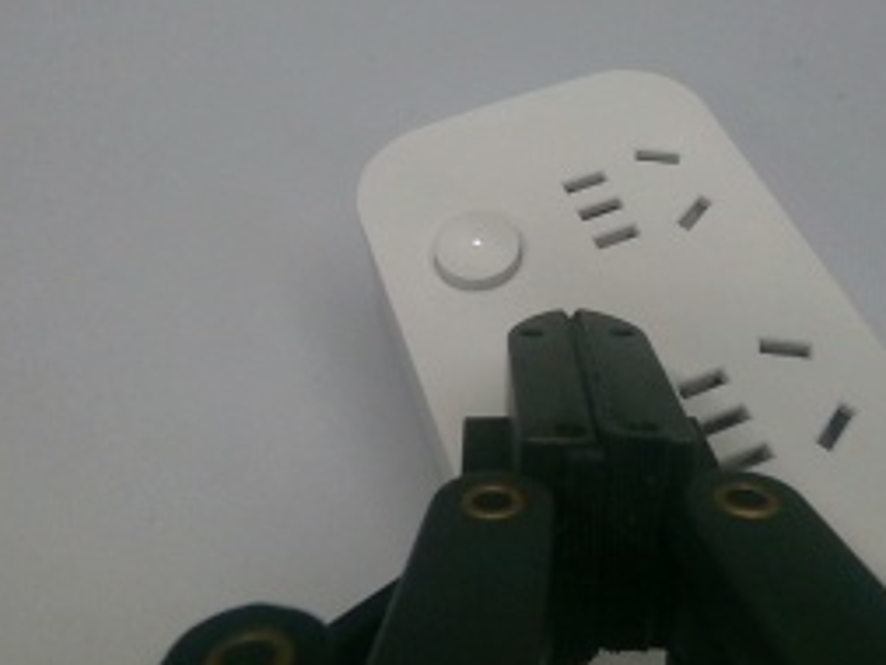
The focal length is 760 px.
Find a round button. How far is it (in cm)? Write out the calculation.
Position in the image: (478, 246)
Endpoints: (432, 252), (520, 252)
Size in the image = 520 − 432 = 88 px
True size ≈ 1.5 cm
Distance from the camera = focal length × true size / size in the image = 760 × 1.5 / 88 = 13.0 cm
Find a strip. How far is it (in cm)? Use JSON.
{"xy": [618, 239], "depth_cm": 13.6}
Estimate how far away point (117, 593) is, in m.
0.14
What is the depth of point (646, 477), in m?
0.07
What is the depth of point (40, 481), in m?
0.15
